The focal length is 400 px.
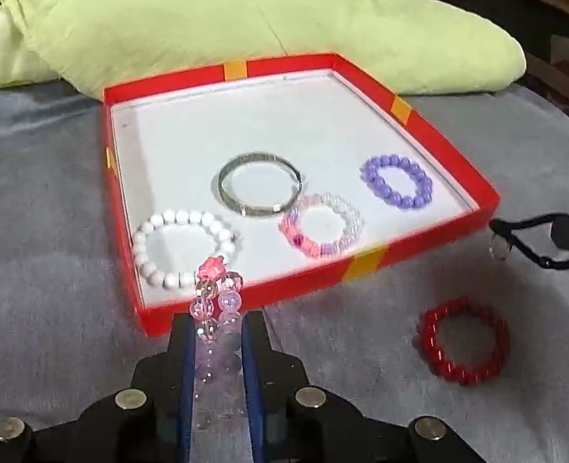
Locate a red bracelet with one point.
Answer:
(462, 340)

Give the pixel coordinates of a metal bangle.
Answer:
(259,184)

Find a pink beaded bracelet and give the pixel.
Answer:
(216, 320)

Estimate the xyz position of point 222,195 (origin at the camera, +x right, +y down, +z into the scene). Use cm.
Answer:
(-4.4, -2.6, 27.8)

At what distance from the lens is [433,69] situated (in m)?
0.453

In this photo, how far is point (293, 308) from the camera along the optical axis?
226 millimetres

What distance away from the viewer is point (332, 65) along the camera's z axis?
43.0 cm

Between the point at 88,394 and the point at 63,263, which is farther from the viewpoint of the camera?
the point at 63,263

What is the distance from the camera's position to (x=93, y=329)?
0.196m

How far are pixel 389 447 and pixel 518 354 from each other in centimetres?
19.1

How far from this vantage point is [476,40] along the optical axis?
46.9cm

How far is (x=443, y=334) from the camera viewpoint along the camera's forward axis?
0.219 meters

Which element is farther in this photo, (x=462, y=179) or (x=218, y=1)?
(x=218, y=1)

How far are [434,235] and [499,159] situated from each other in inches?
8.18

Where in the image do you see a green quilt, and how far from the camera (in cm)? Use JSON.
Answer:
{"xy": [213, 18], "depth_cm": 35.8}

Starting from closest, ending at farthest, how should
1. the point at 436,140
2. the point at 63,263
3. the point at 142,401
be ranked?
the point at 142,401 < the point at 63,263 < the point at 436,140

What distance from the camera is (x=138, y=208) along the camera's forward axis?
269mm

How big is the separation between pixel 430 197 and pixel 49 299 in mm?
278

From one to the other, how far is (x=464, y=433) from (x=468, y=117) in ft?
1.309

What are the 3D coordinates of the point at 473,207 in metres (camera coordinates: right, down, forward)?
(0.155, -0.018, 0.294)

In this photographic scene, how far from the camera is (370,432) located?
74 millimetres
